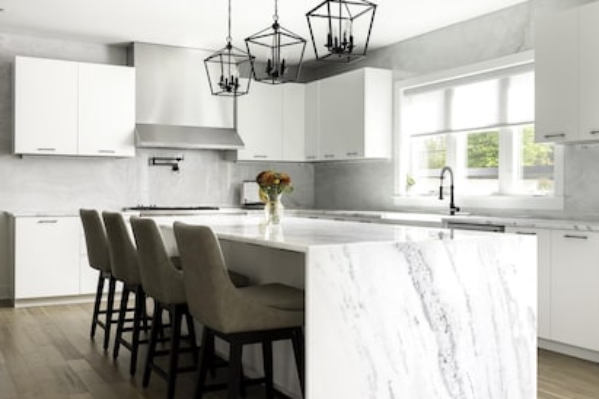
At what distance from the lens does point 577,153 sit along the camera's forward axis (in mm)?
4796

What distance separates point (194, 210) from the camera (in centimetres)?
677

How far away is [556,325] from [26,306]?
4.36 m

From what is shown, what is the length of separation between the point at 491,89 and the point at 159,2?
9.24 ft

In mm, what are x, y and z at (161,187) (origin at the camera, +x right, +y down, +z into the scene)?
(-1470, -133, 7102)

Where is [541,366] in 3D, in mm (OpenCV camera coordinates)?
(1454, 1001, 4147)

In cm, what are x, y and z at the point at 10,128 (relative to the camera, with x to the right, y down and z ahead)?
(-277, -68, 635)

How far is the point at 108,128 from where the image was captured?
6.43 m

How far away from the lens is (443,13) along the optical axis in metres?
5.60

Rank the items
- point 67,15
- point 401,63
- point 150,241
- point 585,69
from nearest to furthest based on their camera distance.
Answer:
point 150,241 → point 585,69 → point 67,15 → point 401,63

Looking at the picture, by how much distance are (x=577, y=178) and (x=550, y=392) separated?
1.79m

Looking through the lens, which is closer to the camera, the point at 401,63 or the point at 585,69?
the point at 585,69

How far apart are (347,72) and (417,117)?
1.12 meters

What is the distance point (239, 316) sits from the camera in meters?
2.66

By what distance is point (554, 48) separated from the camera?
4.51 m

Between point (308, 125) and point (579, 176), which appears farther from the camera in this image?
point (308, 125)

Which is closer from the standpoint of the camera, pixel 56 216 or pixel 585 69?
pixel 585 69

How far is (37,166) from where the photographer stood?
649 centimetres

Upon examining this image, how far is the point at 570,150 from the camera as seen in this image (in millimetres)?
4856

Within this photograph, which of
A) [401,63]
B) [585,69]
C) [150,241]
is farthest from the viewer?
[401,63]

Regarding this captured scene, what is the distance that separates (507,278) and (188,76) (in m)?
4.63

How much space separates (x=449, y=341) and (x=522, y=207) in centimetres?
263

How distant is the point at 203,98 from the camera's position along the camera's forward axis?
699 cm
